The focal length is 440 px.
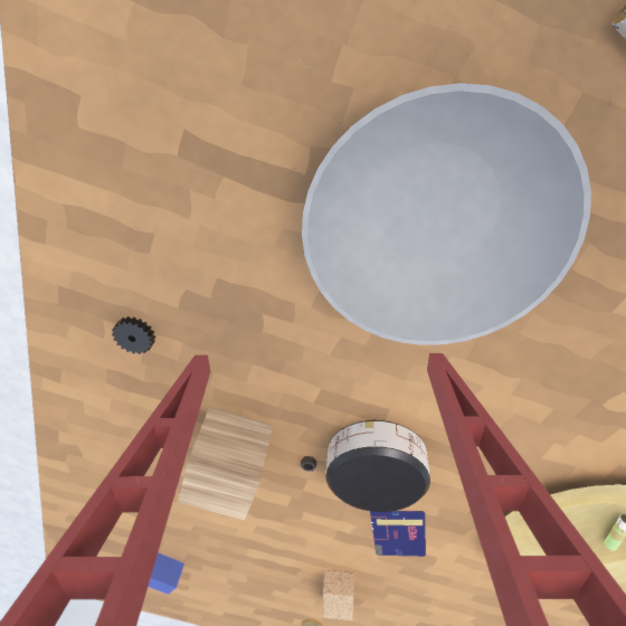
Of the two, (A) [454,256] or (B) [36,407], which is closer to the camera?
(A) [454,256]

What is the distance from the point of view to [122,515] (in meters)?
0.496

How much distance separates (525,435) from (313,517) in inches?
9.05

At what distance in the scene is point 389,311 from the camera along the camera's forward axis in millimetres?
270

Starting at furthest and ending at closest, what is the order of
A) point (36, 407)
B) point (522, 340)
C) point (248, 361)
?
point (36, 407), point (248, 361), point (522, 340)

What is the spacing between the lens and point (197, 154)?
0.829 ft

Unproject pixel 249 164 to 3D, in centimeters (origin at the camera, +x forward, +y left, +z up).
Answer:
(25.3, 3.6, 8.6)

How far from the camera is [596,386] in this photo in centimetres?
31.9

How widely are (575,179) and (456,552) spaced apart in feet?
1.359

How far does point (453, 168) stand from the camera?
0.782 feet

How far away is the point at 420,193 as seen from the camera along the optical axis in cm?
24.8

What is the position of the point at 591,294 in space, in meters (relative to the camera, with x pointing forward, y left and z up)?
(0.277, -0.177, 0.012)

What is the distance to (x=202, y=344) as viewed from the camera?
1.101 feet

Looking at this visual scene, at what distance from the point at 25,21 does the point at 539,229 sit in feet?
0.946

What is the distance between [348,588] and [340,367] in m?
0.321

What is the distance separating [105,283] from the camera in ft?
1.023

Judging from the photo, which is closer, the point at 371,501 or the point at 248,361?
the point at 248,361

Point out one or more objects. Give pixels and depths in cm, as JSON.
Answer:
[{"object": "gear", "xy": [133, 335], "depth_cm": 32.8}, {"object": "can", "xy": [378, 466], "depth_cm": 34.2}, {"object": "box", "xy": [338, 595], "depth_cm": 49.5}, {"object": "battery", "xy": [616, 533], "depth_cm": 39.8}, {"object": "nut", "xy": [309, 463], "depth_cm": 39.5}, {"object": "bowl", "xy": [446, 214], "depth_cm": 25.3}]
